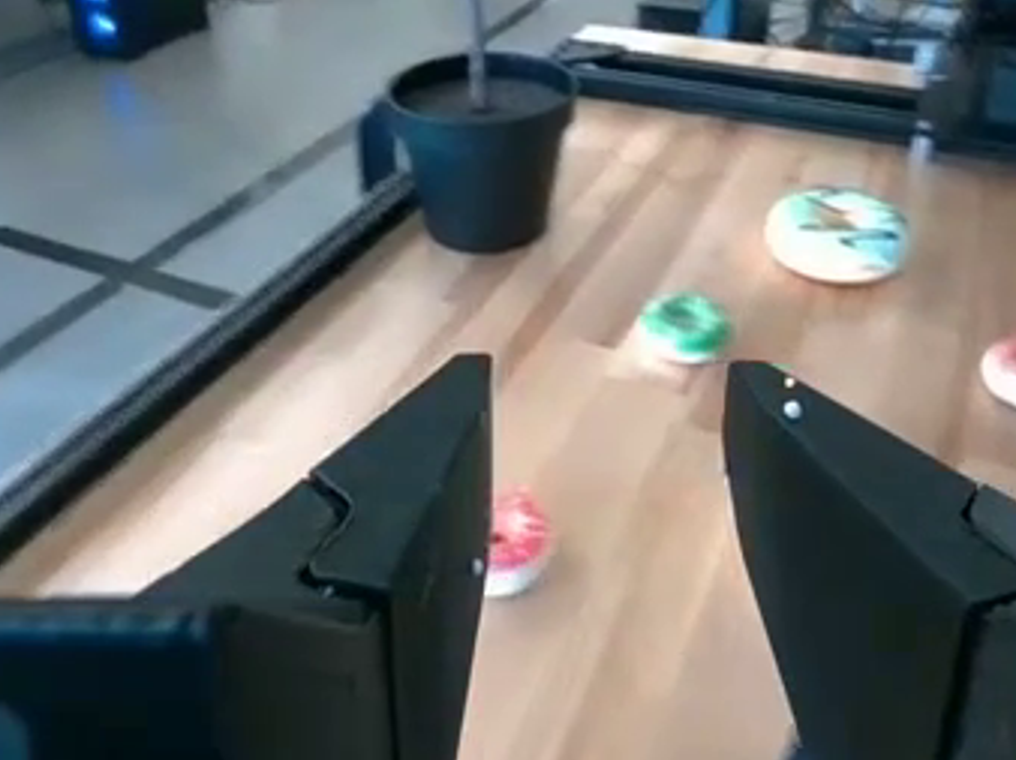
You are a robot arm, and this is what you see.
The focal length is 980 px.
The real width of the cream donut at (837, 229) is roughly 8 centimeters.
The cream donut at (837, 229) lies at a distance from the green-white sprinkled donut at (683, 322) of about 13 centimeters.
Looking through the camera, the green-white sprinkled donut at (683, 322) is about 54 centimeters away.
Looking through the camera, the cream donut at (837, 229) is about 60 centimeters away.
